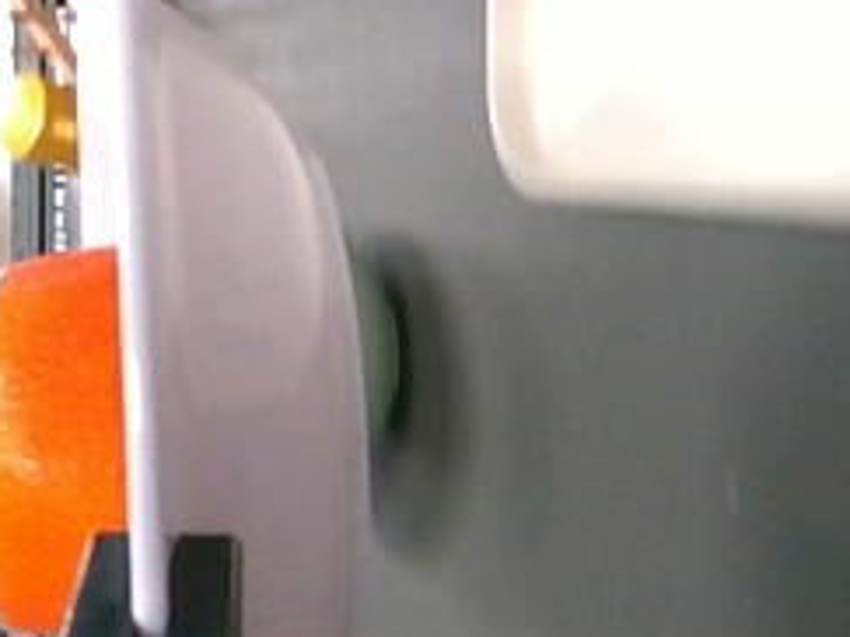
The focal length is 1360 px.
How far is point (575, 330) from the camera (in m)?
0.419
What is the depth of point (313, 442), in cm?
17.6
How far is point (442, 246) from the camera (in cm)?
51.8
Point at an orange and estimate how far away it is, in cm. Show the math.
Location: (43, 351)
Edges: (40, 257), (40, 631)
Size in pixels = 631 - 257 = 374 px
True size ≈ 5.7 cm
Distance = focal length · true size / size in pixels = 1360 · 5.7 / 374 = 20.7 cm
